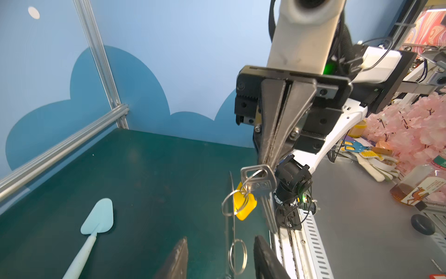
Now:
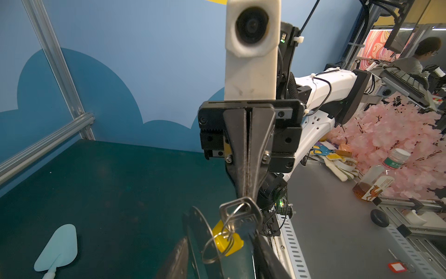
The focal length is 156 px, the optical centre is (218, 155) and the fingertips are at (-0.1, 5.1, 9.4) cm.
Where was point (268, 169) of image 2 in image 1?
[293, 146]
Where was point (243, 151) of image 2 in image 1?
[272, 124]
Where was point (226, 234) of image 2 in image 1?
[243, 191]
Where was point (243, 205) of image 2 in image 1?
[261, 171]
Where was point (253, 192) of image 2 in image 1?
[272, 162]
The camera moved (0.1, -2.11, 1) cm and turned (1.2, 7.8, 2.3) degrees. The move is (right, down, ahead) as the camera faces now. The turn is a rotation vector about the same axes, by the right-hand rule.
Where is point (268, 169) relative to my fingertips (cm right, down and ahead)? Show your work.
Match in image 1: (293, 146)
Lens distortion: small
Corrected for the turn = (293, 146) rotated by (-1.2, -7.8, -2.3) degrees = (268, 147)
Parallax in y = 147 - 169 = -22 px
Pixels from centre = 147 - 155 = -8 px
Depth = (focal length * move down - pixels from centre * move ahead) / parallax = (156 * (-2.11) - (-8) * 1) / (-22) = (-329.16 - (-8)) / (-22) = -321.16 / (-22) = 14.6 cm
Right of the camera = (x - centre x) * depth / focal length = (268 - 218) * 14.6 / 156 = 4.7 cm
Down from the camera = (y - centre y) * depth / focal length = (169 - 155) * 14.6 / 156 = 1.3 cm
From the fingertips = (right, down, depth) - fingertips = (4.7, 1.3, 14.6) - (-0.1, 5.1, 9.4) = (4.8, -3.8, 5.2) cm
If I closed now, would that point be between the fingertips? no
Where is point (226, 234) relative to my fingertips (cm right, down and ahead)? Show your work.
Match in image 1: (243, 191)
Lens distortion: small, but non-square pixels can throw off triangulation
Depth ≈ 9.9 cm
Right of the camera ≈ 0.5 cm
Down from the camera ≈ 4.6 cm
From the fingertips = (right, down, depth) - fingertips = (0.5, 4.6, 9.9) - (-0.1, 5.1, 9.4) = (0.6, -0.5, 0.5) cm
If I closed now, would that point be between the fingertips? maybe
